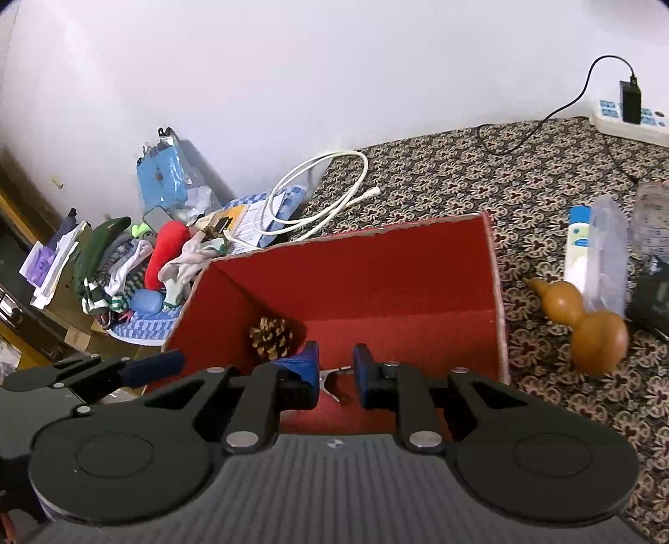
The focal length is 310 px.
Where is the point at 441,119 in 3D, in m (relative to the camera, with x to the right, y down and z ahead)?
(0.211, -0.301, 0.542)

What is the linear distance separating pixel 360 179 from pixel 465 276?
314 mm

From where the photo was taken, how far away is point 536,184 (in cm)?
36.5

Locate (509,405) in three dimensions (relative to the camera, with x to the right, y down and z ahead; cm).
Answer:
(4.4, 3.4, 6.4)

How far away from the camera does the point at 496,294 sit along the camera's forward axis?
0.163 metres

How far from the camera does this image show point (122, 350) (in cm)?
102.9

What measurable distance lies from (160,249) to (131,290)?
0.208 m

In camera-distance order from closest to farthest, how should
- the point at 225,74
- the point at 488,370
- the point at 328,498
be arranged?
1. the point at 328,498
2. the point at 488,370
3. the point at 225,74

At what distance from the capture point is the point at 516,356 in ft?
0.815

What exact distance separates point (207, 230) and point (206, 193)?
0.254 meters

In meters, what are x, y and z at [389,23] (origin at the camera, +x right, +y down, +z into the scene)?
(0.096, -0.436, 0.413)

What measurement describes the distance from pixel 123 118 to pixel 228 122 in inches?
16.33

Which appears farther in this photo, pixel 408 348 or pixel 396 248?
pixel 408 348

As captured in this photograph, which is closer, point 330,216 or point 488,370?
point 488,370

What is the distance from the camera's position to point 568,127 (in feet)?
1.314

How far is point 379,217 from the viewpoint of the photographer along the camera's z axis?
468mm

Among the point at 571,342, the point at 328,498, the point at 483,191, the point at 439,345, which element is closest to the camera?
the point at 328,498

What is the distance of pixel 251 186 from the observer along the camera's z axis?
0.849 meters

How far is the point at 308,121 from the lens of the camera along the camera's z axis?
635 mm

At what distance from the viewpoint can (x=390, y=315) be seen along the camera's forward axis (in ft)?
1.119

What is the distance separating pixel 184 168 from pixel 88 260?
14.17 inches

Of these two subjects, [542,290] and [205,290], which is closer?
[542,290]

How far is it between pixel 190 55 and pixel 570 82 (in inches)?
31.57
